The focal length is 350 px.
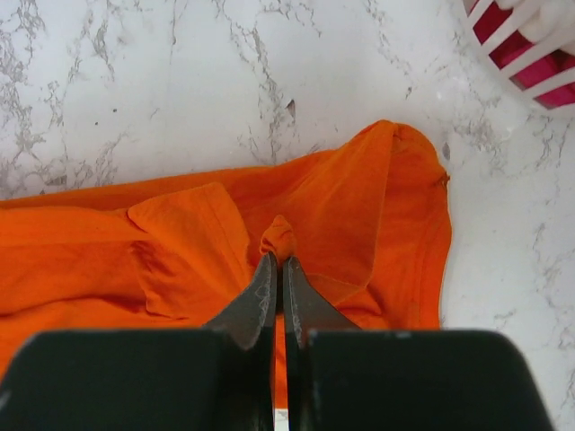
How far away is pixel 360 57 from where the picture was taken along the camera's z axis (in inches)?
10.96

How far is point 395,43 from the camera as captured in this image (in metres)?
0.27

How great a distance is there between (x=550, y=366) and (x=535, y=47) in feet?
0.78

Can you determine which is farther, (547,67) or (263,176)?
(263,176)

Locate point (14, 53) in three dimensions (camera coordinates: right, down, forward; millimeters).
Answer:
(-261, -157, 335)

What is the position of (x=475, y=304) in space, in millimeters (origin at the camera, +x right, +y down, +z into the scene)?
(152, 71, 279)

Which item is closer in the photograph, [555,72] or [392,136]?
[555,72]

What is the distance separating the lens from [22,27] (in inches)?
13.02

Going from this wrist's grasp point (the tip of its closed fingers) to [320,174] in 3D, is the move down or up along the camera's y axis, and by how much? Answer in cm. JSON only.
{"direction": "up", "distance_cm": 5.1}

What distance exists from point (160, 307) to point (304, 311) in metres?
0.27

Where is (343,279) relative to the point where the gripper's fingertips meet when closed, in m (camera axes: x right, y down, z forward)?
(0.035, 0.015, 0.051)

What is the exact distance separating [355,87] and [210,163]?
0.14m

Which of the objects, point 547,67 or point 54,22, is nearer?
point 547,67

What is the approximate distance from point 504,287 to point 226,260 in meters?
0.22

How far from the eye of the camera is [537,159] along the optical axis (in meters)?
0.26

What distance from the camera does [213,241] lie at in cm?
24.8

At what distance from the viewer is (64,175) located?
336 mm

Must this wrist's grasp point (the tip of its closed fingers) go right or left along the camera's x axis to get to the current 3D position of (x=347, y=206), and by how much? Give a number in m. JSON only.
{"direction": "right", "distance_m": 0.041}

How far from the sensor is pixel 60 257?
13.38 inches

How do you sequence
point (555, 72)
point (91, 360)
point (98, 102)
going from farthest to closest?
point (98, 102)
point (555, 72)
point (91, 360)

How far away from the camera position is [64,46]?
325 millimetres

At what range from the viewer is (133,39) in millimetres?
312

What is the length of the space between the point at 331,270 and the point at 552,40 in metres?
0.16

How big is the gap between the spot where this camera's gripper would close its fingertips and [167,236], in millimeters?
128

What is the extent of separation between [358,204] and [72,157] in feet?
0.91

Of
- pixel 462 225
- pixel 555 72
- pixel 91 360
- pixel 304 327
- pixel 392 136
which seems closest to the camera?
pixel 91 360

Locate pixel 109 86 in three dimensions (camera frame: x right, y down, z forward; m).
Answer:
(-0.162, -0.119, 0.320)
